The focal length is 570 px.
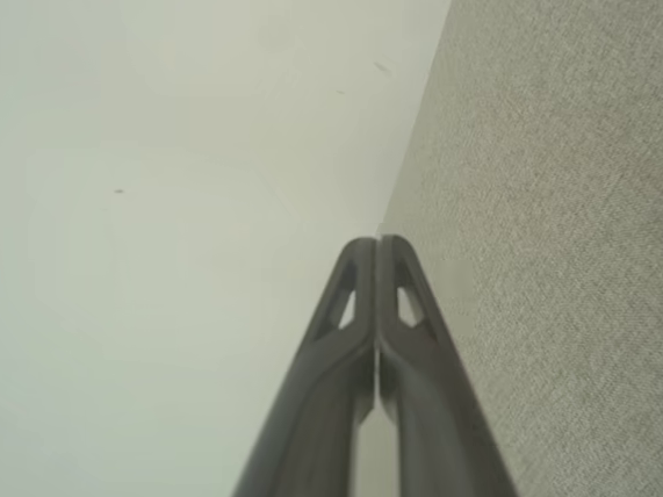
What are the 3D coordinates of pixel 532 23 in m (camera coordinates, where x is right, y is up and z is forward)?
(0.097, 0.109, 0.265)

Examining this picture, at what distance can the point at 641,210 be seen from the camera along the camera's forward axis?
174 millimetres

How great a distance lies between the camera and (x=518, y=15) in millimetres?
283

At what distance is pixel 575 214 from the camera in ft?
0.679

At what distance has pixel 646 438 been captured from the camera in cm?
16.2

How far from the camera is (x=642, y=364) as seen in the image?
0.166 metres

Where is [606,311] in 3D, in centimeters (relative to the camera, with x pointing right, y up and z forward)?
(9.3, -2.1, 18.4)

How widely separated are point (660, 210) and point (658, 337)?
39mm

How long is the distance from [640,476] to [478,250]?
0.141m

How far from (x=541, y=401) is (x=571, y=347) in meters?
0.027

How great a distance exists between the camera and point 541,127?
24.1 centimetres

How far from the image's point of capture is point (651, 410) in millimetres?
160

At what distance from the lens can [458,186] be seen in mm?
328

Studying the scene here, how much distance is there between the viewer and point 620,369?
0.174 m

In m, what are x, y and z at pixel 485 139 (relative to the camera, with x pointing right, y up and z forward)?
(0.082, 0.058, 0.297)
